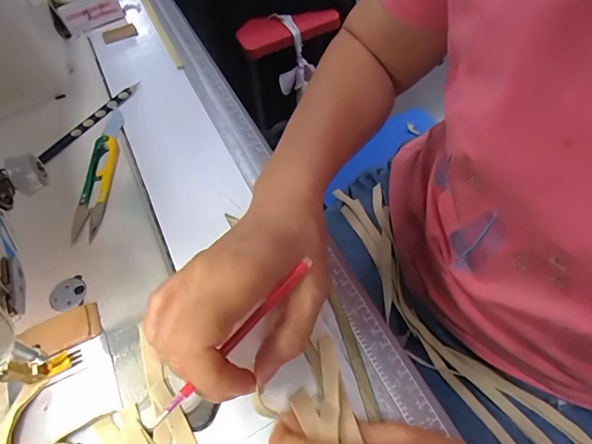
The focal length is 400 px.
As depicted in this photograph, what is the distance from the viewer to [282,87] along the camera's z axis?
3.377 ft

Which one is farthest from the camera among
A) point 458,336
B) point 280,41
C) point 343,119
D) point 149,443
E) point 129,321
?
point 280,41

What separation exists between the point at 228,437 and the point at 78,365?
109 millimetres

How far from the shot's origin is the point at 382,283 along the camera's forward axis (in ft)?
1.380

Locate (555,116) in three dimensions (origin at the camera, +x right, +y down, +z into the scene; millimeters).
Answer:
(127, -52, 193)

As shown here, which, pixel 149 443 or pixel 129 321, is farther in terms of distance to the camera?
pixel 129 321

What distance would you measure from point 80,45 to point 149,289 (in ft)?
1.093

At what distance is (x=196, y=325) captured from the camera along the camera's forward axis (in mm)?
175

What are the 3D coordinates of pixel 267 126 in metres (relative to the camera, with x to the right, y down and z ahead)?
(-0.090, -0.298, 1.235)

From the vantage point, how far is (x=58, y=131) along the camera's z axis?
0.423m

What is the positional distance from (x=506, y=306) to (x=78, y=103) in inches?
17.70

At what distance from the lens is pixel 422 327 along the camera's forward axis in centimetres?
40.5

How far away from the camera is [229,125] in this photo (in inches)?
14.60

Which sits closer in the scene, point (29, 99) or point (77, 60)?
point (29, 99)

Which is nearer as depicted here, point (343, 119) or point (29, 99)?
point (343, 119)

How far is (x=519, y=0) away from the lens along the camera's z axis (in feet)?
0.619

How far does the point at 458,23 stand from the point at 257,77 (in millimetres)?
814

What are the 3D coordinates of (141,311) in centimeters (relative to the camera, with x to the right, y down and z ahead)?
(-10.6, 6.2, 27.3)

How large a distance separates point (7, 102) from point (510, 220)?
427 millimetres

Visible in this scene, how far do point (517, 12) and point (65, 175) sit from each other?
1.167 feet

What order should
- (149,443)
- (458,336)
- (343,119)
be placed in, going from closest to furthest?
(149,443)
(343,119)
(458,336)

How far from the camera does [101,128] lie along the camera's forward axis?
37.7 centimetres

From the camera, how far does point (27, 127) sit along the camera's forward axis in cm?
39.4
